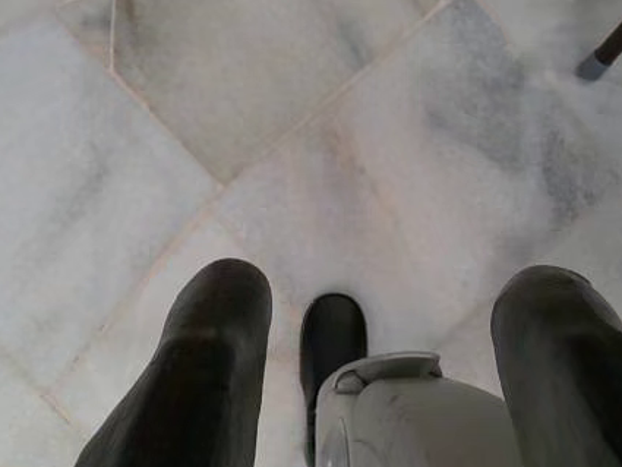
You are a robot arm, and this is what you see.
Which one is deeper in the image, the surface at (212,384) or the surface at (474,192)?
Answer:
surface at (474,192)
How far is it from the surface at (406,435) over to the surface at (28,463)? Report lengths in centimetres.
Answer:
58.4
depth check: the surface at (406,435) beyond the surface at (193,249)?
Answer:
no
Between the surface at (330,10) and the surface at (474,192), how far is it? Report lengths in centimetres.
Answer:
25.0
Not the pixel distance, the real one: how far is the surface at (84,91) from the surface at (193,249)? Report lengths in centimetres.
Answer:
20.3
So how far away from us is the surface at (84,91) in this picture? Report lengths in centimetres.
Answer:
65.5
